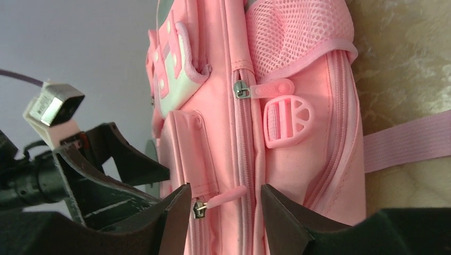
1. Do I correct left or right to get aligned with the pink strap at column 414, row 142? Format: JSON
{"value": "right"}
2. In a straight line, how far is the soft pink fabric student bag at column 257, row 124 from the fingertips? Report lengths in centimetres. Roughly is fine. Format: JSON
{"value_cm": 5}
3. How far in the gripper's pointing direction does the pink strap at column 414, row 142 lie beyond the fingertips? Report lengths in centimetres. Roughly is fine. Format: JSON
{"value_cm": 2}
